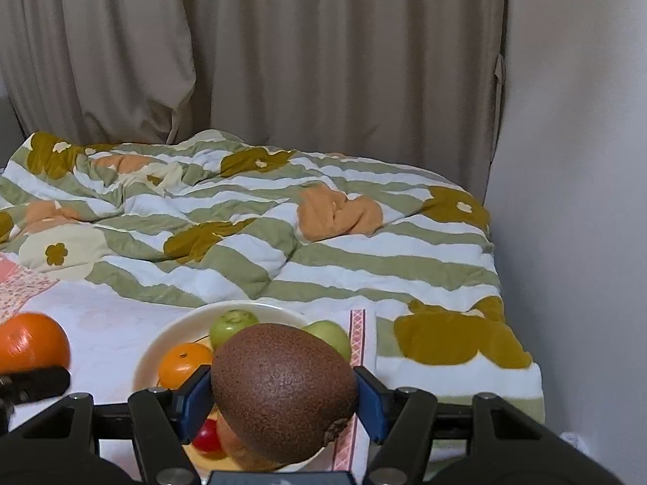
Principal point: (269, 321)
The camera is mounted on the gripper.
Relative to the camera, where is the brown kiwi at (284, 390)? Axes are x right, y up, z backward; units are inches. 0.1, -1.3, -4.3
